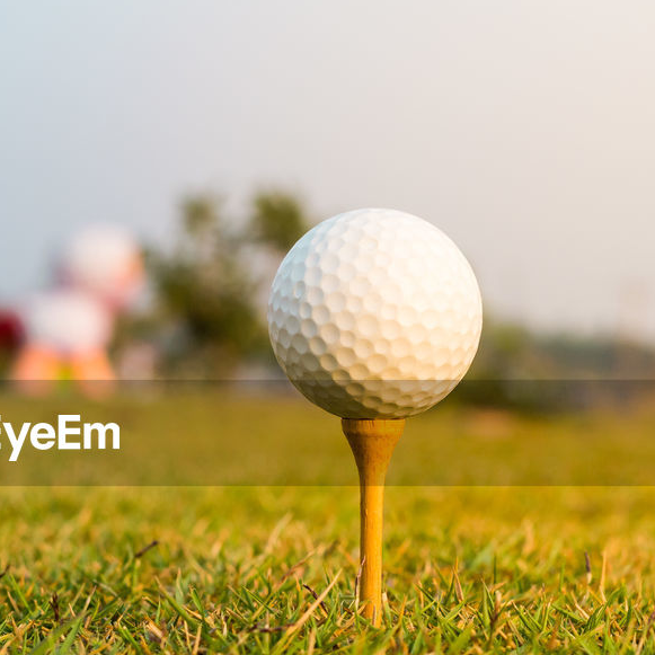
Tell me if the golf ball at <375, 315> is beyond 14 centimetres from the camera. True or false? true
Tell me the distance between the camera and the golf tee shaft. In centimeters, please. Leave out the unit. 25.0
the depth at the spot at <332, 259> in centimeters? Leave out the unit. 25.8
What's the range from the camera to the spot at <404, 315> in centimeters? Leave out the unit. 25.2
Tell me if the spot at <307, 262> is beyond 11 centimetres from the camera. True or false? true
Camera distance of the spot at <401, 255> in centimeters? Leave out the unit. 25.5
